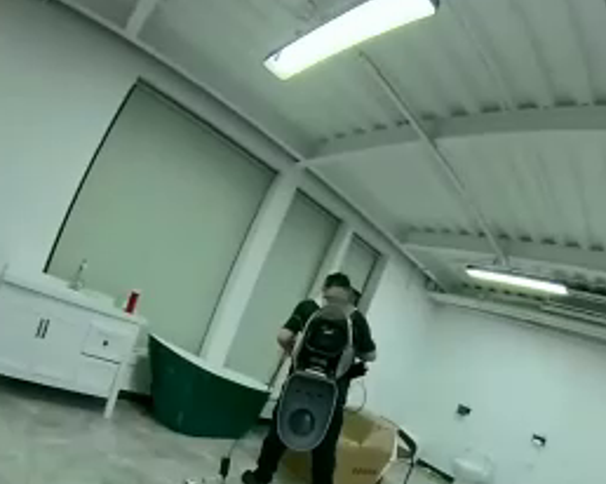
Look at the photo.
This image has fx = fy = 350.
How far away from the viewer does the spot at pixel 510,109 sit?

222 cm

How far away from the viewer does the spot at pixel 231,66 sit?

315 cm

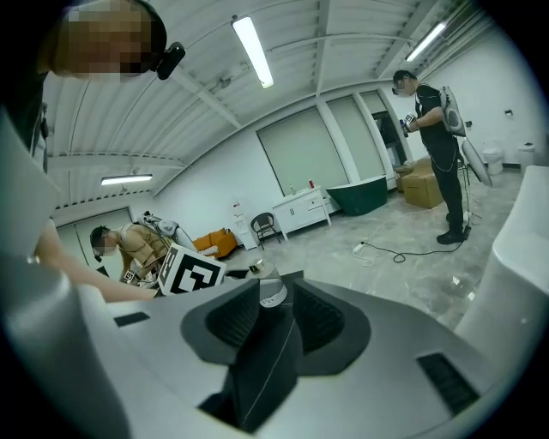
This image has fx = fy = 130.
How far away from the viewer does the spot at pixel 165,134 sit?

183 cm

How far away from the viewer does the spot at pixel 298,218 sit?

256 cm

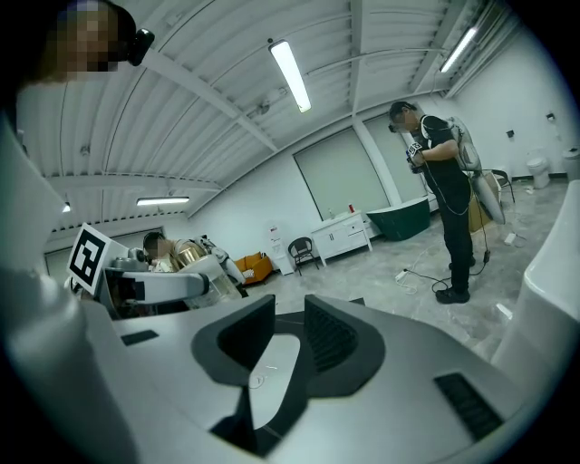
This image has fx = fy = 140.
How far away from the viewer does the spot at pixel 305,275 sit?

272 cm

How far away from the viewer does the spot at pixel 309,236 sit?

331 cm

